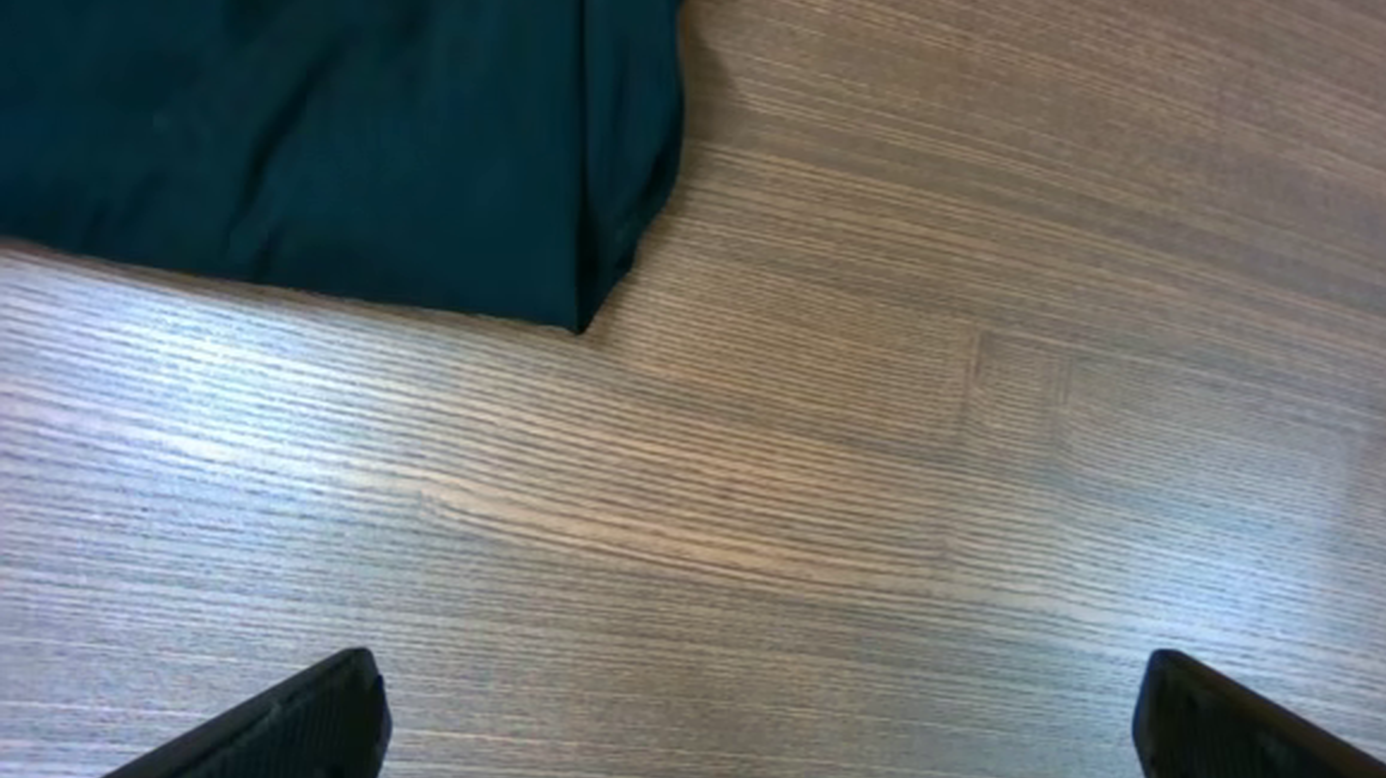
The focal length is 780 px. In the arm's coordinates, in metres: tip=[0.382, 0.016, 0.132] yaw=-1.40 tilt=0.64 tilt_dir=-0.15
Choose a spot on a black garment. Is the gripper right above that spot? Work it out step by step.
Black garment: pixel (379, 140)
Where the gripper would land: (652, 591)
Offset right in the picture ≈ -0.076 m
Offset up in the picture ≈ 0.114 m
Picture right, in the arm's axes = (cos(yaw), sin(yaw)) = (cos(-1.40), sin(-1.40)) = (0.170, -0.985)
Picture up, in the arm's axes = (-sin(yaw), cos(yaw)) = (0.985, 0.170)
Move = offset right × picture right + offset up × picture up = -0.076 × (0.170, -0.985) + 0.114 × (0.985, 0.170) = (0.099, 0.094) m
New position = tip + move = (0.382, 0.016) + (0.099, 0.094) = (0.481, 0.110) m
Distance to move = √(0.099² + 0.094²) = 0.137 m
Lined up (within 0.02 m)? 0.137 ≥ 0.02, so no
